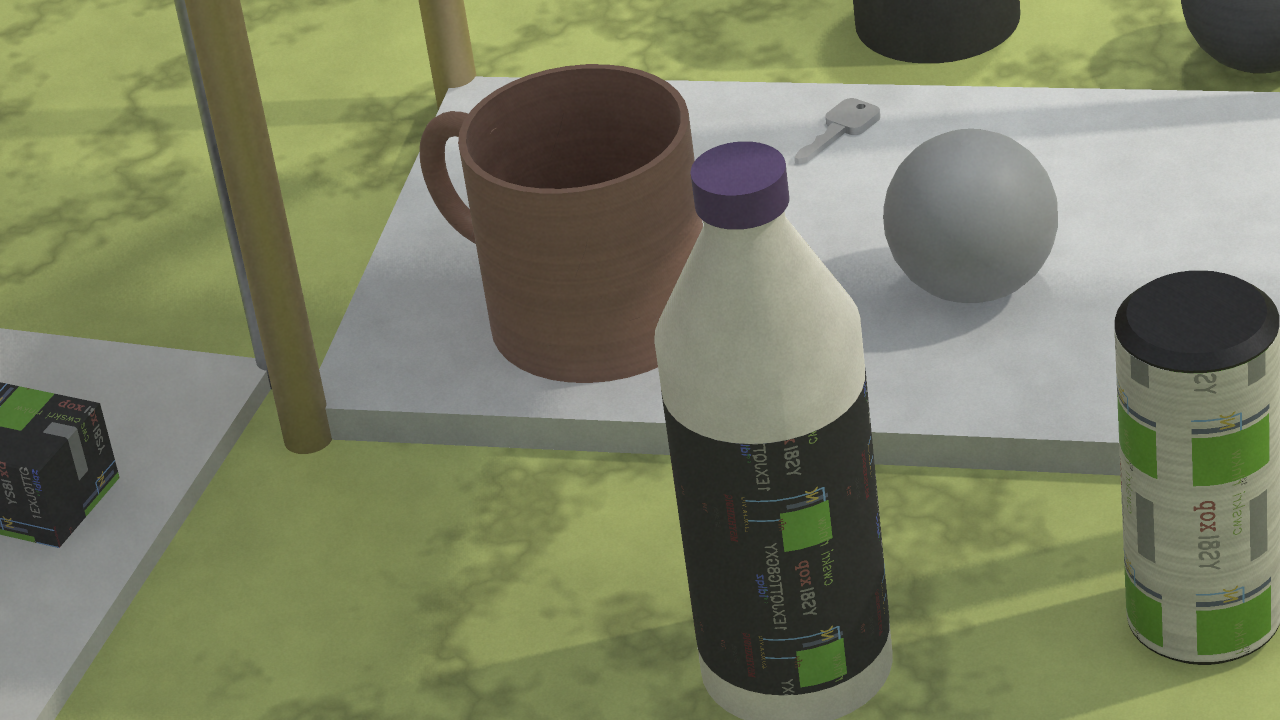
Is the ball at 970,216 small enough across to fit a 0.3 ft opening?
Yes.

Given the bottle and the ball at 970,216, return the one closer to the camera.
The bottle.

depth from camera for the key
(Unit: feet) A rough figure will do.
About 5 ft.

